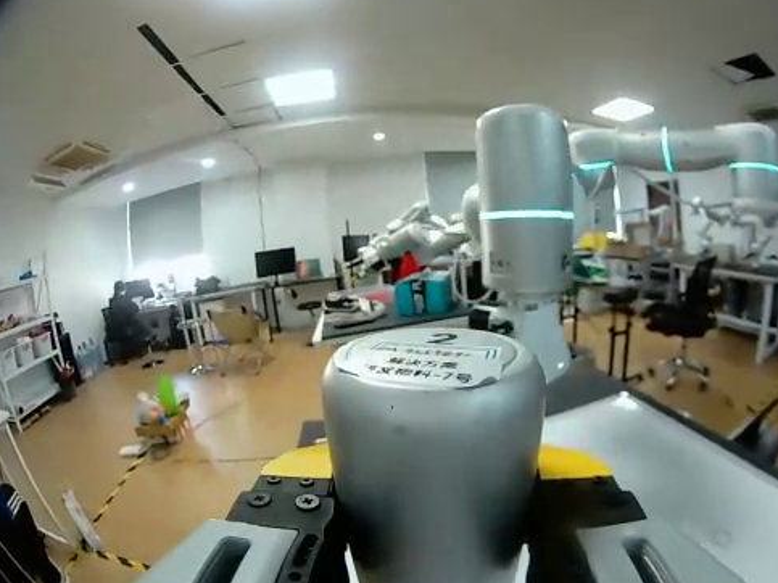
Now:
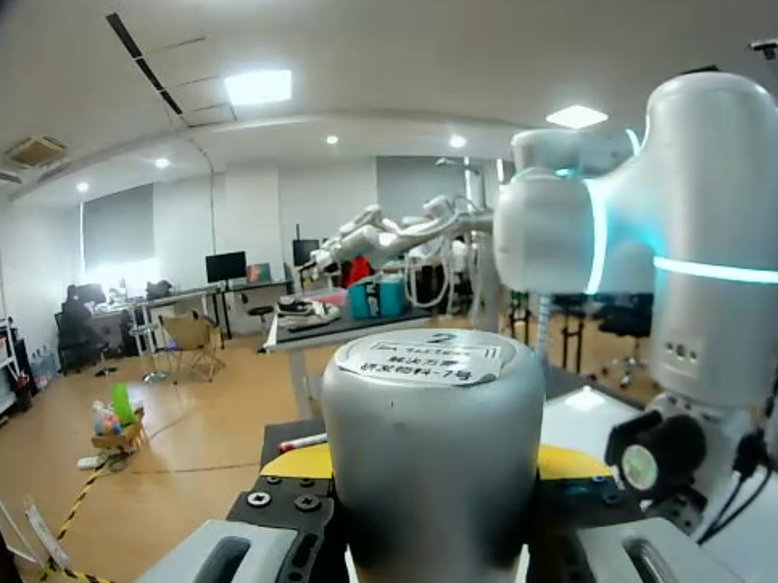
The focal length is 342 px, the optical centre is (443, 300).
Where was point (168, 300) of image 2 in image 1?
[217, 295]
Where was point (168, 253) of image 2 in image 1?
[217, 249]
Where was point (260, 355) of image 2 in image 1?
[308, 349]
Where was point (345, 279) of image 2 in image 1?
[395, 274]
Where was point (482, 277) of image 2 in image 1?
hidden
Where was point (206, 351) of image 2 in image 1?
[254, 345]
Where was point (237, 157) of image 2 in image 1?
[284, 155]
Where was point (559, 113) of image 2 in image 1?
[605, 106]
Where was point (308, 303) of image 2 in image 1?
[354, 300]
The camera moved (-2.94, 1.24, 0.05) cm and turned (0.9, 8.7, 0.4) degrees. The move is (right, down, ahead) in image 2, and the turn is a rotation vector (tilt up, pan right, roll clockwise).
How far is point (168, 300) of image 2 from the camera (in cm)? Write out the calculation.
Same point in image 1: (217, 295)
Lens distortion: too large to triangulate
Estimated depth: about 341.9 cm
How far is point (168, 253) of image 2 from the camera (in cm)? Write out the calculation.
Same point in image 1: (217, 249)
Lens distortion: too large to triangulate
Estimated depth: about 367.6 cm
